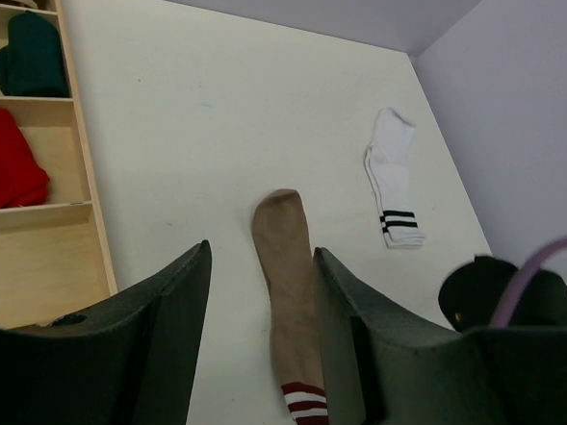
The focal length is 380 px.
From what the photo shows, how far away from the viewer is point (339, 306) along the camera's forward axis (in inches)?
3.54

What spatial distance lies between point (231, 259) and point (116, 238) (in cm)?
13.0

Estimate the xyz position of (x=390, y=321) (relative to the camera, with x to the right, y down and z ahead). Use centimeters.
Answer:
(2.2, 2.3, 7.8)

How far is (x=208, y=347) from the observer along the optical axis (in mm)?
400

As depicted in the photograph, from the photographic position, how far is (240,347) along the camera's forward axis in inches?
16.47

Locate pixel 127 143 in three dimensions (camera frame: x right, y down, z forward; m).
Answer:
(-0.182, -0.080, 0.433)

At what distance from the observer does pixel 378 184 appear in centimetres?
62.5

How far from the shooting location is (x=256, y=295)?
1.477 ft

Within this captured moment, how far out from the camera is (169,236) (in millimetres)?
421

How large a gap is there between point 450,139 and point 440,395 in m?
0.876

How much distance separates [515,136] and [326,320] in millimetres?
761

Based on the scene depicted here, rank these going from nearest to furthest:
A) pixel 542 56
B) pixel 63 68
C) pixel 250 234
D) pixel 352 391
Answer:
1. pixel 352 391
2. pixel 63 68
3. pixel 250 234
4. pixel 542 56

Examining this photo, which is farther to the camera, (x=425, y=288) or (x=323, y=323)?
(x=425, y=288)

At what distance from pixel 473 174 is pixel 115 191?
0.700 m

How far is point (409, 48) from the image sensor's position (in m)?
0.829

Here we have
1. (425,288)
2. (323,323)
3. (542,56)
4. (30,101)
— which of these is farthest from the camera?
(542,56)

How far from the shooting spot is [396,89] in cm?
76.4

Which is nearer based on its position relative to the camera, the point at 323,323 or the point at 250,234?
the point at 323,323

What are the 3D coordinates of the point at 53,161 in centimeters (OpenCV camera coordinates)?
(-23.8, -5.3, 38.2)

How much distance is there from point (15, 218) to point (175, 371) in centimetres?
30.6

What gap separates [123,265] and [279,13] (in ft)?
1.595

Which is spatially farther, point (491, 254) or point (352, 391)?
point (491, 254)

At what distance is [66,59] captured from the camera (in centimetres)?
38.3
